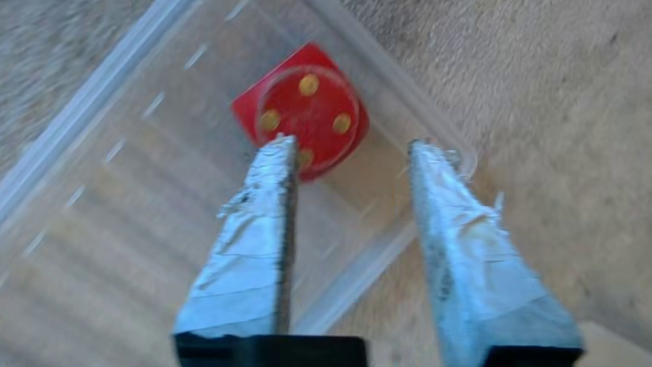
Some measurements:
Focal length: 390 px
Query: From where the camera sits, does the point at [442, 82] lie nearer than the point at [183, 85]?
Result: No
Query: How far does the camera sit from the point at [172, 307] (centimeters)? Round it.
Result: Approx. 23 cm
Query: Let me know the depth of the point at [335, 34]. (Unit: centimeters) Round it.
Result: Approx. 22 cm
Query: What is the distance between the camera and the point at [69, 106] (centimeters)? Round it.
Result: Approx. 20 cm
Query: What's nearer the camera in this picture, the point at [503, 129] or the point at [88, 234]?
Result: The point at [88, 234]
